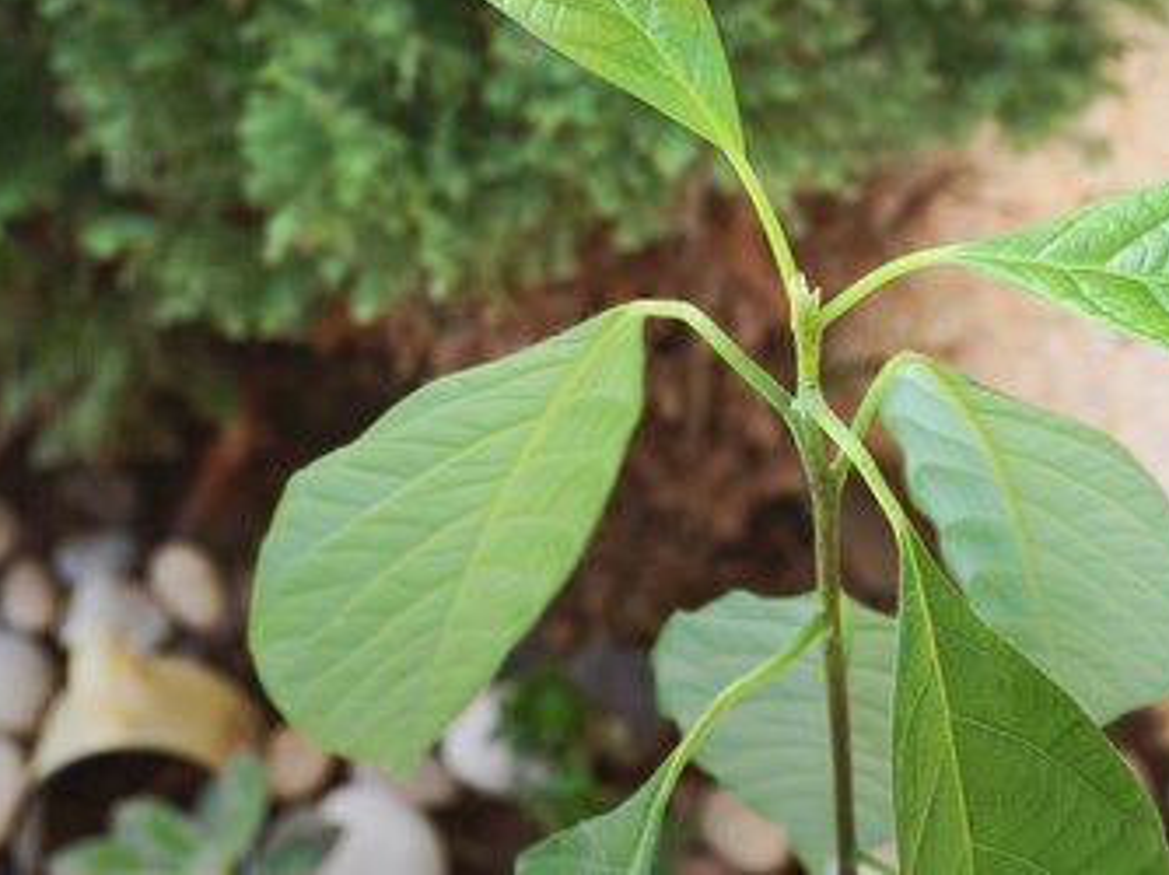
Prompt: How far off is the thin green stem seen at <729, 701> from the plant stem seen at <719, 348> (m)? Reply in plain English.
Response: A string stretched from the plant stem seen at <719, 348> to the thin green stem seen at <729, 701> would measure 0.062 m.

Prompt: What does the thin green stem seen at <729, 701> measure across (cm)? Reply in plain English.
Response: In reality, the thin green stem seen at <729, 701> is 0.3 cm wide.

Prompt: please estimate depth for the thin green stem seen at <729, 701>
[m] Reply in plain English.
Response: The distance from the camera to the thin green stem seen at <729, 701> is 0.493 m.

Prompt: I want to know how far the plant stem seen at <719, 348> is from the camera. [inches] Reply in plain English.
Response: Measured from the camera, the plant stem seen at <719, 348> is 18.6 in away.

